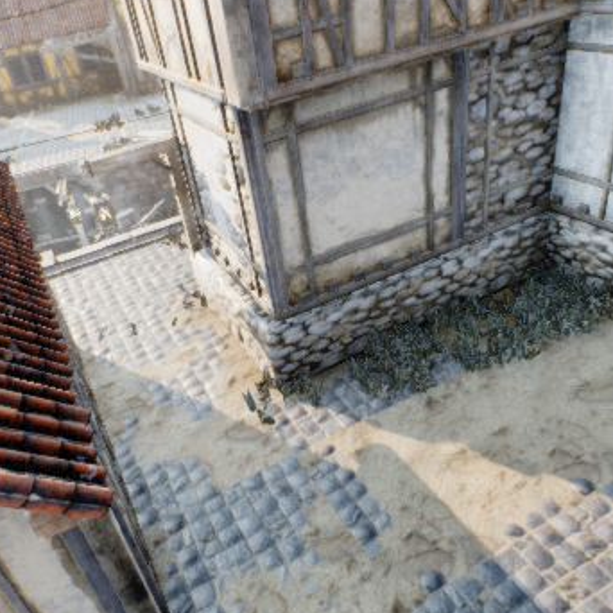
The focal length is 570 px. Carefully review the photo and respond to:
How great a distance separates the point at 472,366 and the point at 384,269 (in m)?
1.79

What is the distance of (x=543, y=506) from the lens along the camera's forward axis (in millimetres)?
6172

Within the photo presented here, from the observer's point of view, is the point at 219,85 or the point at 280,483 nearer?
the point at 219,85

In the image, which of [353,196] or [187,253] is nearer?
[353,196]

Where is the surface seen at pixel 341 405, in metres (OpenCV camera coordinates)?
(0.44, 1.34, 7.75)

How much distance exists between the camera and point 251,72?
221 inches

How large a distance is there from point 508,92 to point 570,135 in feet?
4.46

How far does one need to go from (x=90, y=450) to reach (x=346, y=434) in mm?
4421

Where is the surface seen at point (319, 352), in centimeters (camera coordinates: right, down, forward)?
(16, 65, 818)

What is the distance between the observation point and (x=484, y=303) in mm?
9148

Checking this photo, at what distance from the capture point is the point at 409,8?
241 inches

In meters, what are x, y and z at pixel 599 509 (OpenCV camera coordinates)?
(2.96, 2.08, 6.07)

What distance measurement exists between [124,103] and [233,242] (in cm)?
2070

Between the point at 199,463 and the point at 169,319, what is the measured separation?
11.6 feet

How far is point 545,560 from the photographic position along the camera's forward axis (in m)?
5.68

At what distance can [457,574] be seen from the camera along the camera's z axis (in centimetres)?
565

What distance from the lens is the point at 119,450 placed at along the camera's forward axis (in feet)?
24.7

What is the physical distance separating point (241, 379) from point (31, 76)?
2557 centimetres

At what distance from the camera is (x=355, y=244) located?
7876mm

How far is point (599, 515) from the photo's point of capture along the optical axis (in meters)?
6.03

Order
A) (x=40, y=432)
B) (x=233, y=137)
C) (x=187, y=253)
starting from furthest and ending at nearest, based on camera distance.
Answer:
(x=187, y=253), (x=233, y=137), (x=40, y=432)

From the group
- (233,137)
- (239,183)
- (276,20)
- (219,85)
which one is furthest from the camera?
(239,183)

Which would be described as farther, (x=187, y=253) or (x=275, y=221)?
(x=187, y=253)
